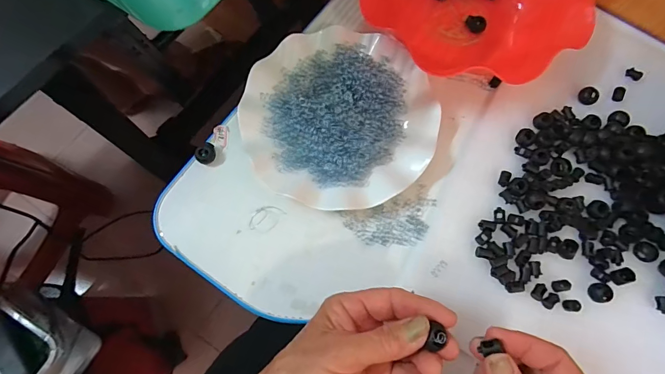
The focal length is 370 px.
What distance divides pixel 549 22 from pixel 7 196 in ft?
4.131

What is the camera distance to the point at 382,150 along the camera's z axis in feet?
1.147

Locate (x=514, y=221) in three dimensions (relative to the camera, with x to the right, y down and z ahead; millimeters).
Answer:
(164, 31, 334)

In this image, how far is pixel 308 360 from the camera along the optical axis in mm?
242

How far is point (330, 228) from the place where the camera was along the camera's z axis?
0.340m

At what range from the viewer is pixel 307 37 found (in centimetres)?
37.4

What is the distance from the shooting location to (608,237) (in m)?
0.333

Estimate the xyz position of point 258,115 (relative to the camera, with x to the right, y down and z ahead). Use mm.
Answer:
(-70, -68, 354)

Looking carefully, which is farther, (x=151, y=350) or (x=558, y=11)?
(x=151, y=350)

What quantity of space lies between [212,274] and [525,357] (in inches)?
9.81

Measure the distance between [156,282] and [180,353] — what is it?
0.596 feet

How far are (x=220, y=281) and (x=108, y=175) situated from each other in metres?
0.881

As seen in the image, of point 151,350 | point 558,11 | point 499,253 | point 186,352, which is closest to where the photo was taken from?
point 499,253

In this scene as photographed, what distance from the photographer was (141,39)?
426mm

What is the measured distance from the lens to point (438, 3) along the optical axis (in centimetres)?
40.9

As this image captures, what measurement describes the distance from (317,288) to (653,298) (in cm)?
29.3

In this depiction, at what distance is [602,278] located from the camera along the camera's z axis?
324mm

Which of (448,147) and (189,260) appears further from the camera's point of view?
(448,147)

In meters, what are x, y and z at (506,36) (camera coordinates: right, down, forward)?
(0.185, -0.160, 0.390)

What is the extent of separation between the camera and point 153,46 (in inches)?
17.57

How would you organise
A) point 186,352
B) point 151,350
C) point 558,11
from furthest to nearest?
point 186,352 > point 151,350 > point 558,11

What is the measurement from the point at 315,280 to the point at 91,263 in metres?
0.895
